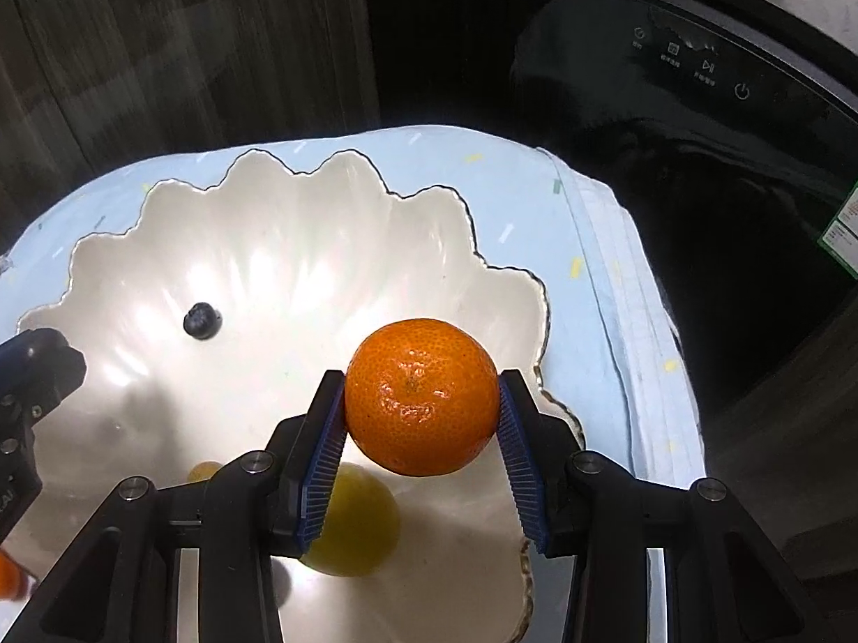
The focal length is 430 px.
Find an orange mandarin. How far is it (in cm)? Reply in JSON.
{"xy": [420, 395], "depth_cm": 10.0}
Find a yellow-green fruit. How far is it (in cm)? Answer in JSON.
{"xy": [356, 531], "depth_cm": 12.9}
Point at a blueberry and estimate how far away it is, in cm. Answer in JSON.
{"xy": [201, 320], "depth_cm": 22.2}
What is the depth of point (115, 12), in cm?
31.8
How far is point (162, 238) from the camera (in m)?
0.23
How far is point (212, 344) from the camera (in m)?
0.23
